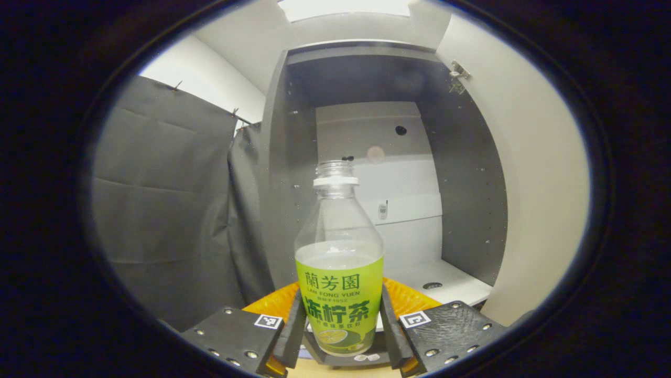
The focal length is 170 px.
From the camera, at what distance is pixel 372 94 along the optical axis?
0.459 metres

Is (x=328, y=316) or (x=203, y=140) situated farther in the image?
(x=203, y=140)

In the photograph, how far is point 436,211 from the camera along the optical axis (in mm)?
445

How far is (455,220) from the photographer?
14.15 inches

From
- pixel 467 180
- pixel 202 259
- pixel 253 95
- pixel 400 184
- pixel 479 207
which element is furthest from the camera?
pixel 253 95

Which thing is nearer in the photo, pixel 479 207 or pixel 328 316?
pixel 328 316

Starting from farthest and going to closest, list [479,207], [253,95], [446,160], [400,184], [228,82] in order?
[253,95] > [228,82] > [400,184] > [446,160] > [479,207]

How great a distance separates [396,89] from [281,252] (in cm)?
57.1

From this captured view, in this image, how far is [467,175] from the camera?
29.2 centimetres

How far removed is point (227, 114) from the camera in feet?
3.229

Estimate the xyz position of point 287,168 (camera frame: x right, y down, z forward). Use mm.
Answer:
(-79, -41, 263)

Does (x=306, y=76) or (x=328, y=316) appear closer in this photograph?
(x=328, y=316)

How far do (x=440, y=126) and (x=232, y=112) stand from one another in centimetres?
143.3

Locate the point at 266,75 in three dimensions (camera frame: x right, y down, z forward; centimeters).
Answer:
(-104.1, -194.7, 177.7)

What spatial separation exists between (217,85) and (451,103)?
2196 mm

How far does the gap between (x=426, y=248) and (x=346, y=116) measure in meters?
0.544

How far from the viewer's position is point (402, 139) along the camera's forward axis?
1.580 ft

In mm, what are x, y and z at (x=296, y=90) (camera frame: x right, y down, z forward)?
(-95, -274, 326)

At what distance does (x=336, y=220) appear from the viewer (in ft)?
0.330

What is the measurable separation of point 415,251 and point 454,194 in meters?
0.225

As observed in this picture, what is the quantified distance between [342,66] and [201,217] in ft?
3.222

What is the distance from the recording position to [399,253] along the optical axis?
1.460ft

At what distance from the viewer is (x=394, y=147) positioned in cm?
48.1
